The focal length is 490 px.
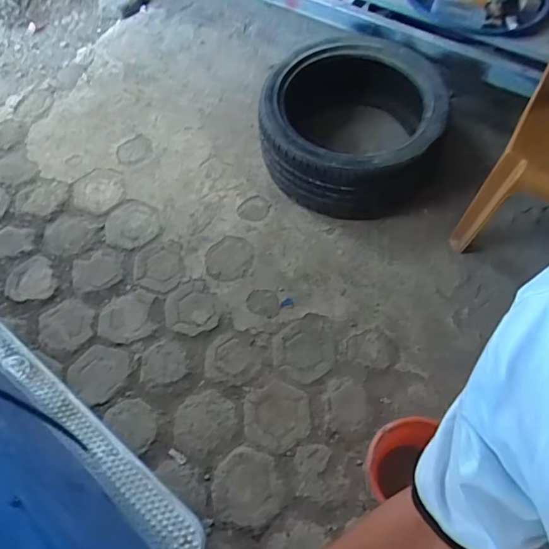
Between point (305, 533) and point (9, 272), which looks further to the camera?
point (9, 272)

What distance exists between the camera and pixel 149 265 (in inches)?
63.77

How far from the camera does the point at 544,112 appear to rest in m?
1.41

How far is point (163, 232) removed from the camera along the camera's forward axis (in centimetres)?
168.2

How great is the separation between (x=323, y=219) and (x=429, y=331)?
19.85 inches

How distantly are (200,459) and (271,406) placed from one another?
0.24 m

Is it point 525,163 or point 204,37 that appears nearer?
point 525,163

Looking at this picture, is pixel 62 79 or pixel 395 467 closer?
pixel 395 467

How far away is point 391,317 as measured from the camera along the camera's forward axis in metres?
1.54

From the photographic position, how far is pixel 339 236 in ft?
5.48

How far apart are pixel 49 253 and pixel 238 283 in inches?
25.78

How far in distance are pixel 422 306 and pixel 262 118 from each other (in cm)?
81.3

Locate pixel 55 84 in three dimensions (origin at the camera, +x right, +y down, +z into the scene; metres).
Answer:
(-0.947, -0.819, 2.134)

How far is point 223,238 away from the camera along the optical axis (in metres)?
1.66

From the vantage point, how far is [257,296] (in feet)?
5.11

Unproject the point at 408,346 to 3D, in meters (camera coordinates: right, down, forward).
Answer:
(0.403, 0.215, 1.486)

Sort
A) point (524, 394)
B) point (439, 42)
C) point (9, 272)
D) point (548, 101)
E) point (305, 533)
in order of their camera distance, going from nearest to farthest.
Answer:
point (524, 394) < point (305, 533) < point (548, 101) < point (9, 272) < point (439, 42)

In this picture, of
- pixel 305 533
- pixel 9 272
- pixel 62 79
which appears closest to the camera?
pixel 305 533

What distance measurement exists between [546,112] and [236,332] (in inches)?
43.24

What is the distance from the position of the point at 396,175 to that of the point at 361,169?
0.20 meters

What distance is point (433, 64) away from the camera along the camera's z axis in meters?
1.79

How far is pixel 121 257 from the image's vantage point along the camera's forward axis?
5.352 feet

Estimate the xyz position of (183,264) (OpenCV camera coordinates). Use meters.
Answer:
(-0.297, -0.034, 1.611)
